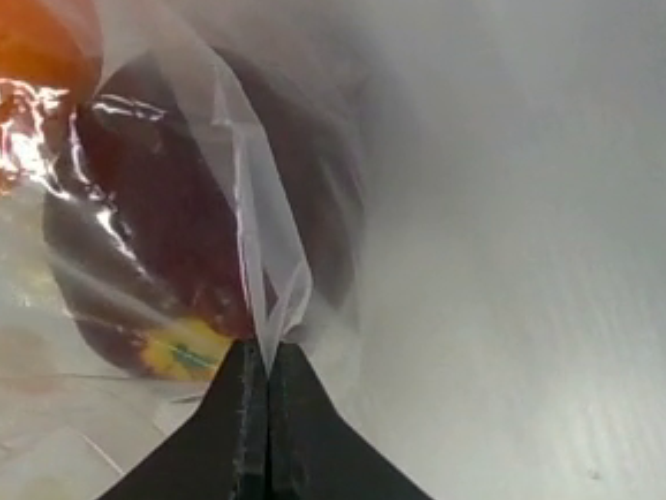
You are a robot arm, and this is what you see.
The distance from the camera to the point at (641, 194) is 21 cm.
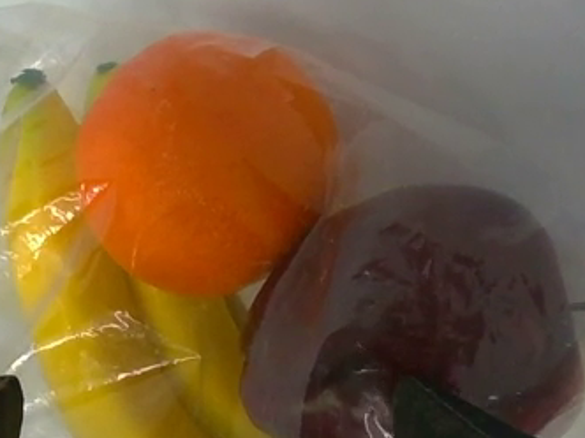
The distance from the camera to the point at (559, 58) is 20 cm.
